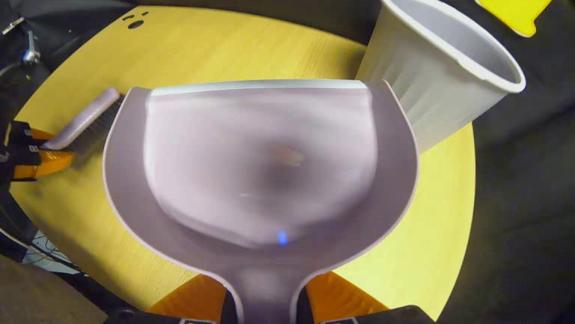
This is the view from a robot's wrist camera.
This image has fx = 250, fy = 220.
* **distant one of point [149, 150], point [128, 251]:** Point [128, 251]
* **less depth (point [407, 164] vs point [122, 291]):** Point [407, 164]
* **point [257, 65] depth (from camera):** 39.5 centimeters
* **point [259, 205] depth:** 16.4 centimeters
